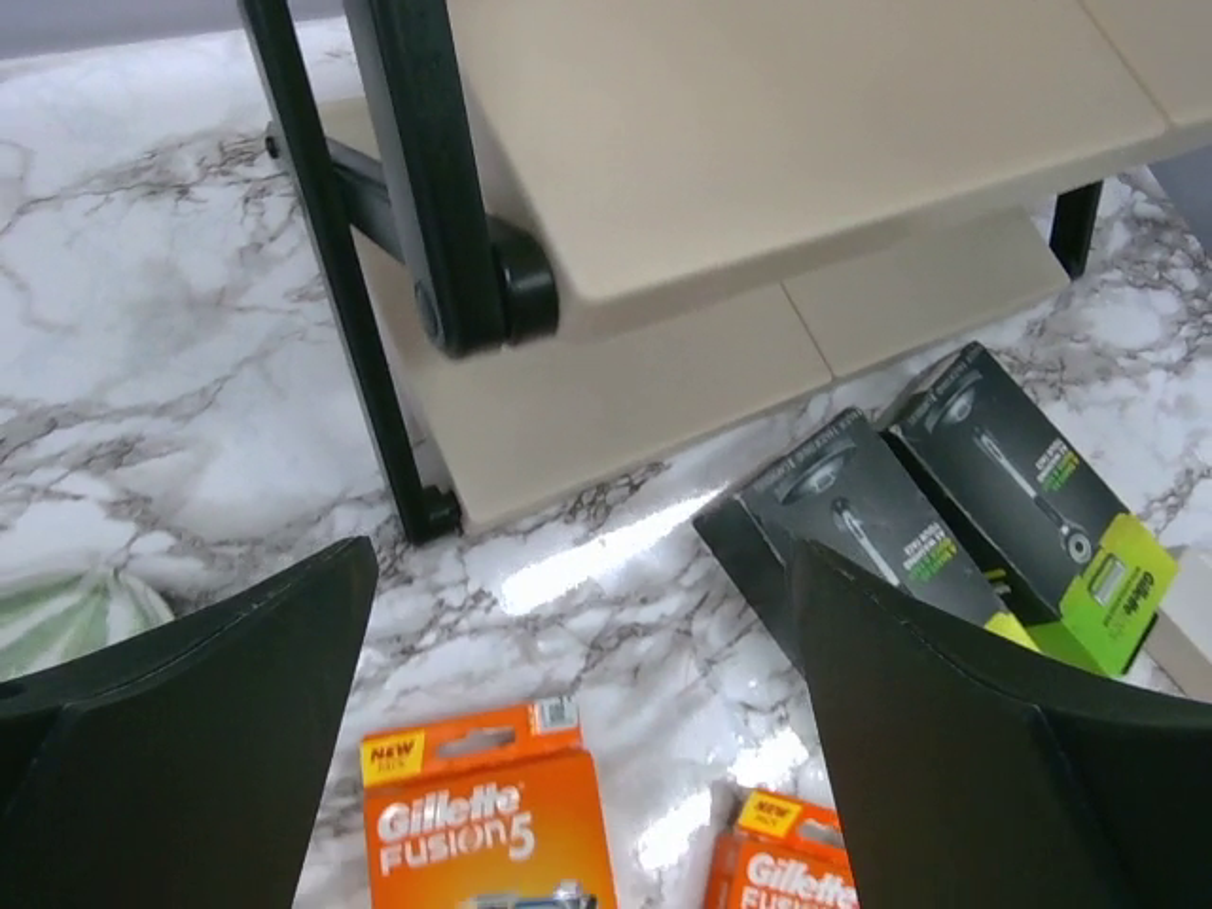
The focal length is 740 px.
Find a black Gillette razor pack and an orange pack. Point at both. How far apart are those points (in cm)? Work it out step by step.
Black Gillette razor pack: at (1080, 569), depth ≈ 41.2 cm
Orange pack: at (481, 803), depth ≈ 31.6 cm
Gap across the image ≈ 33.0 cm
Depth gap = 41.2 − 31.6 = 9.6 cm
Total distance = √(gap across the image² + depth gap²) = √(33.0² + 9.6²) = 34.4 cm
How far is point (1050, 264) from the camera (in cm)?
52.9
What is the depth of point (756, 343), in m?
0.426
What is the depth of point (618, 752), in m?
0.361
